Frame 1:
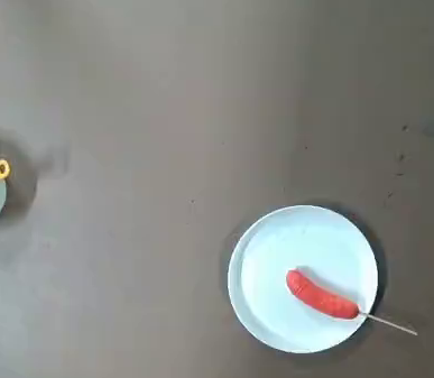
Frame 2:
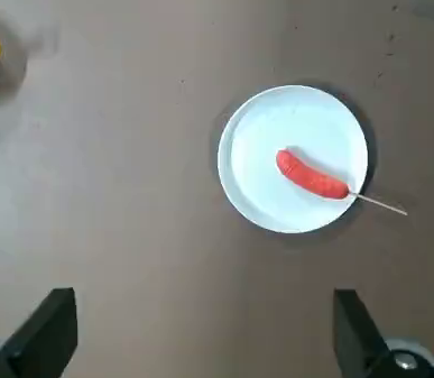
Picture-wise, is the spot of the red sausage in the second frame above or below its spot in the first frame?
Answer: Above
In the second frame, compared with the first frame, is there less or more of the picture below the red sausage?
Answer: More
